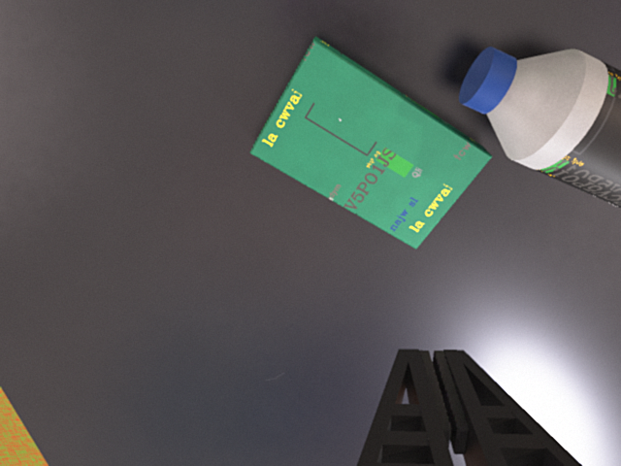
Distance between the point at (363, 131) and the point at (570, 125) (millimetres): 102 mm
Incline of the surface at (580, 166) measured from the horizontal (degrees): 33°
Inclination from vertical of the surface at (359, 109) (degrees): 90°
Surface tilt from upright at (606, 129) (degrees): 82°
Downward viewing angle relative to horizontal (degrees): 63°
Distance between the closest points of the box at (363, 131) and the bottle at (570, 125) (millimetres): 7 mm
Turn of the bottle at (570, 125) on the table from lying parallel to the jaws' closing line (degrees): 23°
